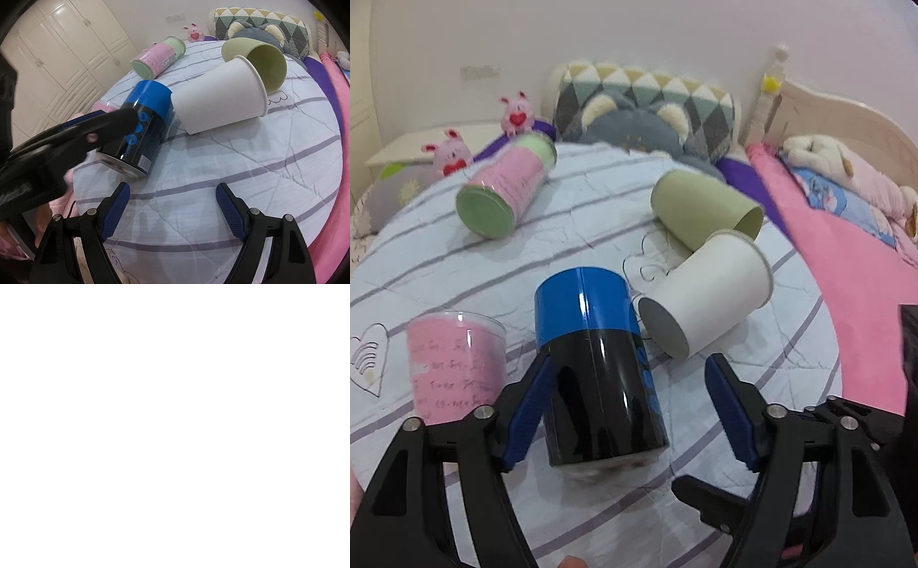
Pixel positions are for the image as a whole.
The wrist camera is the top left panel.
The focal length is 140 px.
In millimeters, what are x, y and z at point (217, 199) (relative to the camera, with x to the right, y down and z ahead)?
(40, 44, 109)

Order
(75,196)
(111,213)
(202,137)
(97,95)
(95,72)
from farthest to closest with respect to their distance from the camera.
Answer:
(97,95)
(95,72)
(75,196)
(202,137)
(111,213)

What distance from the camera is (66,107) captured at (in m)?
1.30

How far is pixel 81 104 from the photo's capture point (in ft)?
4.79

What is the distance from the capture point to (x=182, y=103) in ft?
0.38

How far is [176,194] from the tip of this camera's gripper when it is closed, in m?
0.009

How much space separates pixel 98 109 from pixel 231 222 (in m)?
0.21

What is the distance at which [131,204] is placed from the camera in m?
0.14

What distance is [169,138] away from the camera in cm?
17.1

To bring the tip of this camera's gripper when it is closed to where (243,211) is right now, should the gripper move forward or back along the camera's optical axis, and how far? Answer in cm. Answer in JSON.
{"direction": "back", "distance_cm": 5.7}

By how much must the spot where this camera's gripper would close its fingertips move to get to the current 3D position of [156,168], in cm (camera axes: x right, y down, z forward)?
(-2.0, -1.4, 2.8)

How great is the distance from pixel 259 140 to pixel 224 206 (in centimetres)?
8.1

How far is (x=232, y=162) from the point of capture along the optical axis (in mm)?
124

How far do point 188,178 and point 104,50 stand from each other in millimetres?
2063

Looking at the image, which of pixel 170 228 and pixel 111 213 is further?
pixel 170 228

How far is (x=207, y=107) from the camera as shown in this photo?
4.34 inches

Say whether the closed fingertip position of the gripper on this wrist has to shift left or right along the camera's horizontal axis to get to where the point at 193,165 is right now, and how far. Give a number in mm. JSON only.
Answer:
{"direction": "right", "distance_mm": 22}

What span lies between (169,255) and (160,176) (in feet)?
0.29

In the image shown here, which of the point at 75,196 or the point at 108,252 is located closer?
the point at 108,252

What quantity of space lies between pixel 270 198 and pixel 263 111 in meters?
0.08

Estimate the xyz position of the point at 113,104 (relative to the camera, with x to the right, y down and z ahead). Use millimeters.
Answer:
(-89, -69, 184)

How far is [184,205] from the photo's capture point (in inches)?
4.79

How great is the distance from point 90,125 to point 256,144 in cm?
14.6

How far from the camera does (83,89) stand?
4.566ft

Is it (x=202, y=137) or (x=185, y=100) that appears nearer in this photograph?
(x=185, y=100)

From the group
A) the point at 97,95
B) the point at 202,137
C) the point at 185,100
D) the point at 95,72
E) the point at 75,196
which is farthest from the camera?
the point at 97,95

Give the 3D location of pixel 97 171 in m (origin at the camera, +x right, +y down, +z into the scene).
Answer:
(-0.122, 0.036, 0.197)
